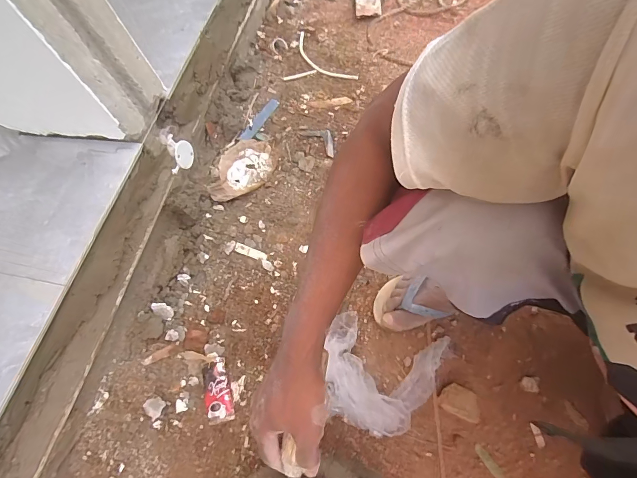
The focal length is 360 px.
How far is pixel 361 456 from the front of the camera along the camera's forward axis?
590 millimetres

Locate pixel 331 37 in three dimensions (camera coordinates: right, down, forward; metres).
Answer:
(0.039, -0.607, 1.099)

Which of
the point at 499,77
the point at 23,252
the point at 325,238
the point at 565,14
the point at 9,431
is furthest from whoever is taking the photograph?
the point at 23,252

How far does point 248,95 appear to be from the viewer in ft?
3.220

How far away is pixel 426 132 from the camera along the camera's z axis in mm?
253

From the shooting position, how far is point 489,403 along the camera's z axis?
61.4cm

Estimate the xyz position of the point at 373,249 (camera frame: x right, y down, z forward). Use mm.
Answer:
(43, 8, 287)

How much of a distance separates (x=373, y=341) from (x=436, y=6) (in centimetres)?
98.8

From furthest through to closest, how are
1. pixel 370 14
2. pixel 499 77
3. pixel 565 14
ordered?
pixel 370 14
pixel 499 77
pixel 565 14

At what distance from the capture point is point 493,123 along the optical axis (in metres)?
0.206

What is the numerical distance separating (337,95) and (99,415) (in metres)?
0.892

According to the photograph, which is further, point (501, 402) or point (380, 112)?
point (501, 402)

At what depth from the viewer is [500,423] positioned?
0.605 meters

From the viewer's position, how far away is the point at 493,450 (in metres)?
0.589

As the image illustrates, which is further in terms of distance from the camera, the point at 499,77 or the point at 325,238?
the point at 325,238

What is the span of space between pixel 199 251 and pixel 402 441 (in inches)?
21.05

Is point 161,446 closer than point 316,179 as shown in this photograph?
Yes

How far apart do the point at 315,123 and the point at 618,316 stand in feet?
2.639

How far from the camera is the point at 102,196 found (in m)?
0.655

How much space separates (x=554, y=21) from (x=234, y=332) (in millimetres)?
682

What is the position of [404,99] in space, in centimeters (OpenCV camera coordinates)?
(6.4, -10.4, 27.1)

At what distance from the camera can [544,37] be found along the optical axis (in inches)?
6.42

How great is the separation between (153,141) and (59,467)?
612 mm
